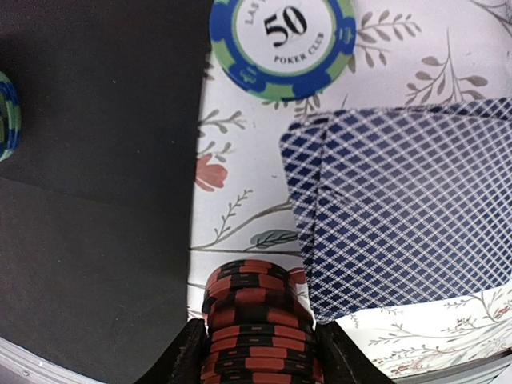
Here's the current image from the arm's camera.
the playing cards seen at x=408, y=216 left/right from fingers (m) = 0.04 right
